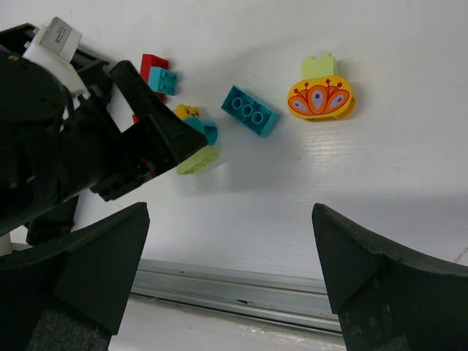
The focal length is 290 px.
For the fingertips to be even with the lime green lego located at <207, 155>, the arm must advance 165mm.
The straight-line distance between the gripper tips and the cyan lego located at <241, 106> is 207mm.
In the photo, the lime green lego located at <207, 155> is found to the left of the gripper.
